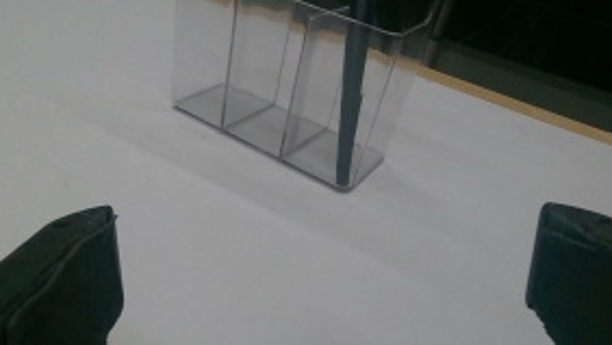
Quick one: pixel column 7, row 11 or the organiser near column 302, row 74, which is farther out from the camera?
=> Pixel column 7, row 11
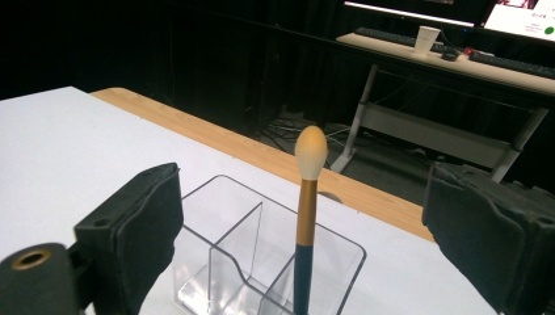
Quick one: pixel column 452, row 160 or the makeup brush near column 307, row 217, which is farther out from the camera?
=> Pixel column 452, row 160
